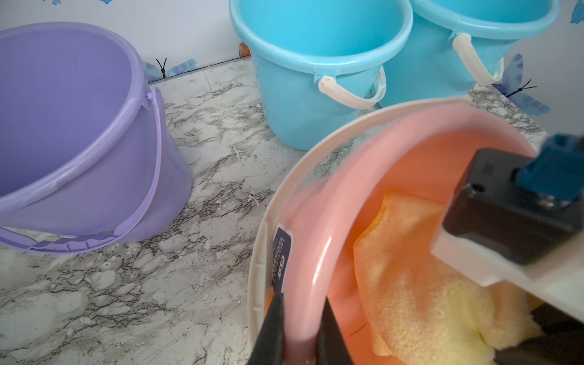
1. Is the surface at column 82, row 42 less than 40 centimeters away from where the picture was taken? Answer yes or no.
yes
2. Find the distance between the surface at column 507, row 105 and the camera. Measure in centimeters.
45.2 centimeters
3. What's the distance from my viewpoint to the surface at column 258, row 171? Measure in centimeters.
35.6 centimeters
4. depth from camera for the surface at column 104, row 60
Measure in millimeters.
219 millimeters
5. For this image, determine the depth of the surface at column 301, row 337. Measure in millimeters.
65 millimeters
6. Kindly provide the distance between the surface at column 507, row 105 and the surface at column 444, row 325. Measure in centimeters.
54.8 centimeters
